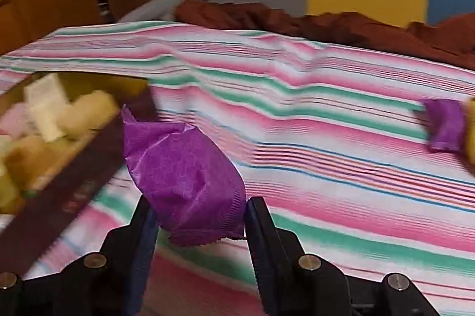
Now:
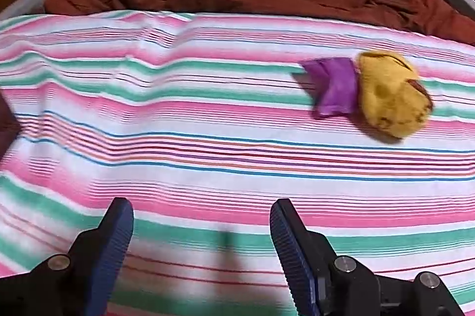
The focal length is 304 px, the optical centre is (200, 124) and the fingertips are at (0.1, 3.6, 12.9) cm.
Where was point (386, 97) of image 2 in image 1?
out of view
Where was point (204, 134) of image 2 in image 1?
[336, 152]
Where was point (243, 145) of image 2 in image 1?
[368, 165]
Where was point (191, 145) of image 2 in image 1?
[325, 159]
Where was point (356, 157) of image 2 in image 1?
[458, 190]
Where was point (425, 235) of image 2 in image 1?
out of view
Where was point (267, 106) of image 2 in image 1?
[390, 135]
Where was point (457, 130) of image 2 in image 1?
out of view
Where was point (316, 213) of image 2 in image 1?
[421, 231]
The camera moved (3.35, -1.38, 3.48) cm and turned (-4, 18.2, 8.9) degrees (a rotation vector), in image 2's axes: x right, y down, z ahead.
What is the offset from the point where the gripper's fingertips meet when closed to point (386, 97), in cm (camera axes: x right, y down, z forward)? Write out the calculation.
Match in image 1: out of view, so can't triangulate
Depth by eye ≈ 19.8 cm
Right of the camera ≈ 14.1 cm
Down from the camera ≈ -2.0 cm
Offset = (right, down, depth) - fingertips = (14.1, -2.0, 19.8) - (0.1, 3.6, 12.9) = (14.0, -5.6, 6.9) cm
Would the fingertips close on that exact spot? no
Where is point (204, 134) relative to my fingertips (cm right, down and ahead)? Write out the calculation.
Match in image 1: (336, 152)
Lens distortion: too large to triangulate
Depth by eye ≈ 23.1 cm
Right of the camera = (x - centre x) * depth / focal length = (204 - 200) * 23.1 / 304 = 0.3 cm
Down from the camera = (y - centre y) * depth / focal length = (134 - 124) * 23.1 / 304 = 0.8 cm
Offset = (right, down, depth) - fingertips = (0.3, 0.8, 23.1) - (0.1, 3.6, 12.9) = (0.2, -2.8, 10.2) cm
Would the fingertips close on that exact spot? no
